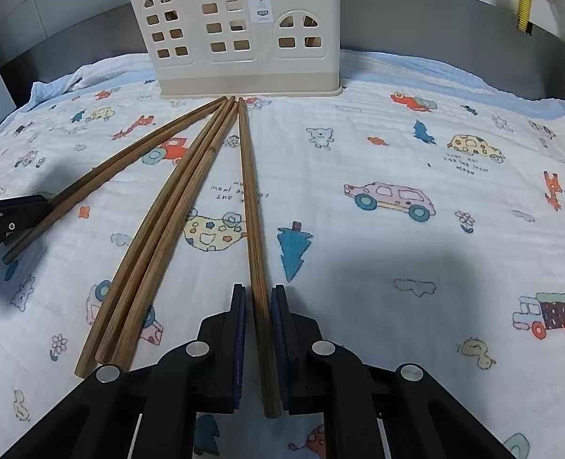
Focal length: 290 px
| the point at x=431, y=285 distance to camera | 12.8 cm |
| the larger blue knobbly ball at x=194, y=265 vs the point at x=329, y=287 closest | larger blue knobbly ball not visible |
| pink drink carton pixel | can't see any pink drink carton |
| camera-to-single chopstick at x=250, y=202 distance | 16.1 cm |
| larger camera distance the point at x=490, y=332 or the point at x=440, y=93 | the point at x=440, y=93 |
